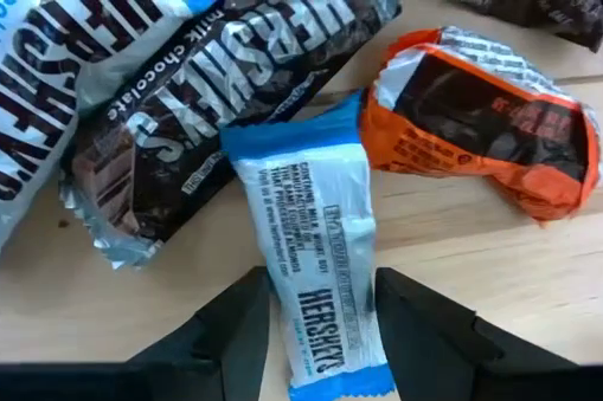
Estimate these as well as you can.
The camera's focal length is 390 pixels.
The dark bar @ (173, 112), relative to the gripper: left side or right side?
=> left
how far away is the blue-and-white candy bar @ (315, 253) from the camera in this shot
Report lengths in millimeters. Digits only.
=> 93
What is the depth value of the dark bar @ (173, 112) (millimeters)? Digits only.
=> 77
